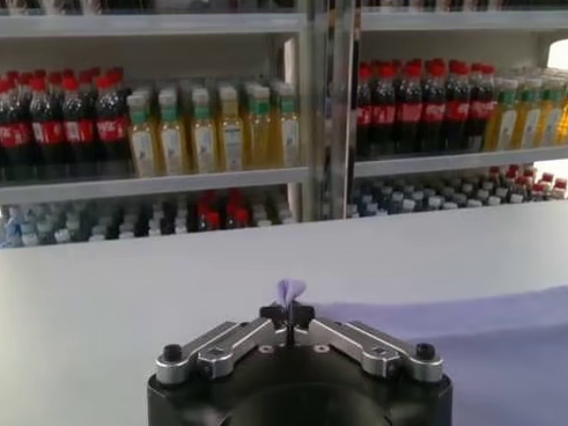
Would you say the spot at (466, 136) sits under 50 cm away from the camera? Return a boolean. False
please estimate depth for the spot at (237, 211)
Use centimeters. ~100.9 cm
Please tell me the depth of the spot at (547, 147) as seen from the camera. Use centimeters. ~113.0 cm
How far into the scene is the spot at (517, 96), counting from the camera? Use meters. ~1.108 m
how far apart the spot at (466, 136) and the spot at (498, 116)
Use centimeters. ~9.7 cm
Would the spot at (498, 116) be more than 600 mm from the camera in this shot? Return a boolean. True
